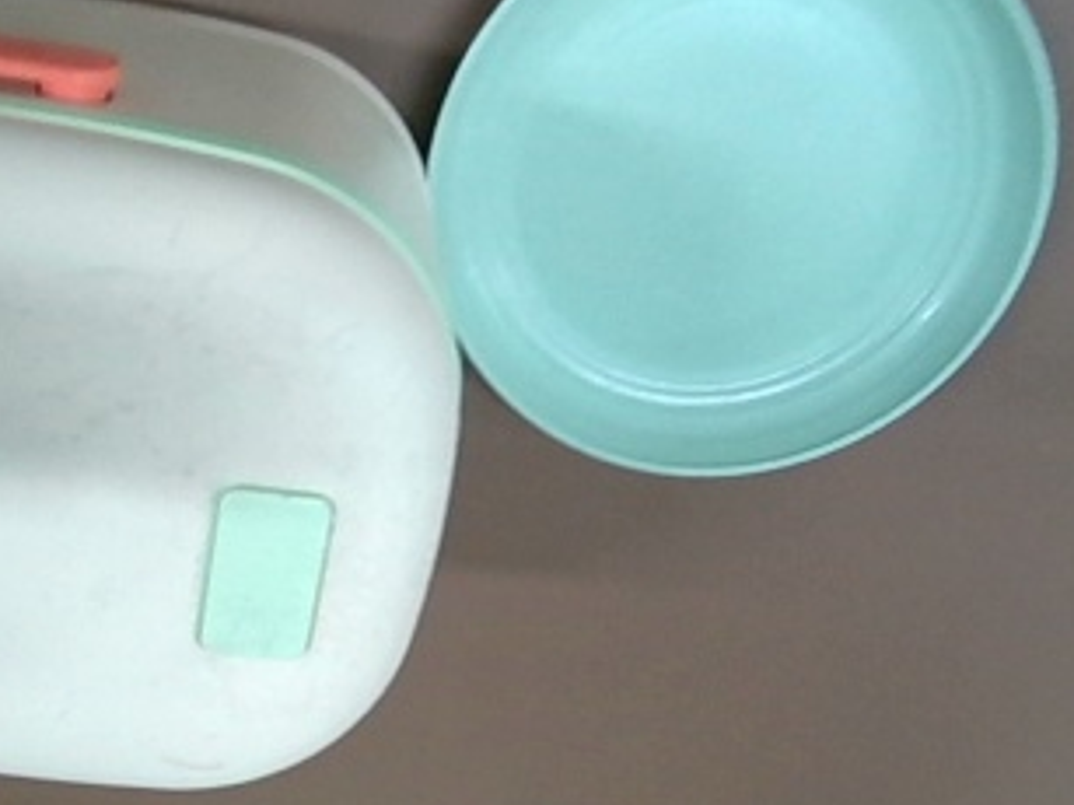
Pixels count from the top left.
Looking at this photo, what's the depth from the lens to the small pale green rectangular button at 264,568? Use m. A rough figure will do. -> 0.29 metres.
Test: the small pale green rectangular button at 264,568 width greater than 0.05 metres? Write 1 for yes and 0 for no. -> 0
